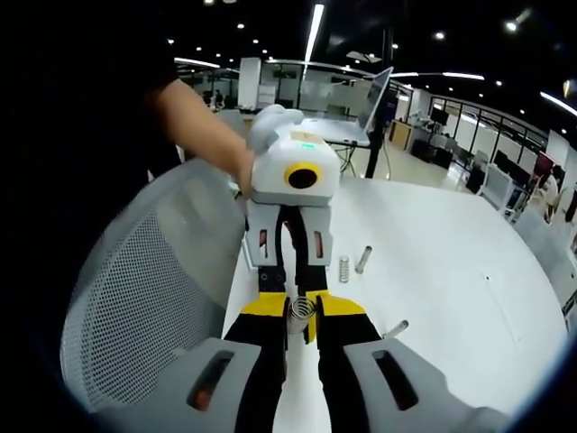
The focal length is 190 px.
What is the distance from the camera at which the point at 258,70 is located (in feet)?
15.213

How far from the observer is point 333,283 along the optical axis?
0.294m

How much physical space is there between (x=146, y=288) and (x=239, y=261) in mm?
176

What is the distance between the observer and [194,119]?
0.716ft

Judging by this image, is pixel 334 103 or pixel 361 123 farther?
pixel 334 103

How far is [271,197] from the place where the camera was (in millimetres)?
164

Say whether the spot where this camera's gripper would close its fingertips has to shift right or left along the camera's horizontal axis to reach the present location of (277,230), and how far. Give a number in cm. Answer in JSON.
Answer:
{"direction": "left", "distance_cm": 2.1}

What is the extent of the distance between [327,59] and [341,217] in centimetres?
607.5

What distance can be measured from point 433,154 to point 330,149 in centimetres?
556.4

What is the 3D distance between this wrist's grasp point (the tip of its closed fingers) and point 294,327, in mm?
25

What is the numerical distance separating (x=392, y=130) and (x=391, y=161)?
198.4cm

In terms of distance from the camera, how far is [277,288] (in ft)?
0.486

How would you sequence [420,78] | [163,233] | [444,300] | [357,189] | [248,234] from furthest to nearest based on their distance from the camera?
[420,78] → [357,189] → [444,300] → [163,233] → [248,234]

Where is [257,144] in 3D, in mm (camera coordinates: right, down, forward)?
(-32, -56, 149)

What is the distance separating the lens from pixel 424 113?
178.51 inches

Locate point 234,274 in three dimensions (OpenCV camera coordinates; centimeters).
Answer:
(-10.1, 10.2, 29.3)

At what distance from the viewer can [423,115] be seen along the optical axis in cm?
435.2

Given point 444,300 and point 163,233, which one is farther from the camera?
point 444,300

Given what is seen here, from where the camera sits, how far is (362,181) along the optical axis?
639 mm

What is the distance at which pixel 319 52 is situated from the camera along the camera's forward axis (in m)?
4.169

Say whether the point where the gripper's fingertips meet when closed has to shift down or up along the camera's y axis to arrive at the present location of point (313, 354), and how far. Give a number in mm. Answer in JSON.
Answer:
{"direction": "down", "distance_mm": 119}

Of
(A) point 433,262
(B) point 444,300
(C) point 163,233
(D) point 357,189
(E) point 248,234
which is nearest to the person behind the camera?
(E) point 248,234

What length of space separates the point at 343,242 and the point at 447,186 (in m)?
4.046

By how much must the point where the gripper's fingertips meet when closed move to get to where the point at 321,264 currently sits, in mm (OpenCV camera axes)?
(19, -15, 41)

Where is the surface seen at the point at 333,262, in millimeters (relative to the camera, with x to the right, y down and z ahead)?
(67, 90, 333)

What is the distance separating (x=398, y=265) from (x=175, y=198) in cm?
41.0

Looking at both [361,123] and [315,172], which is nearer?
[315,172]
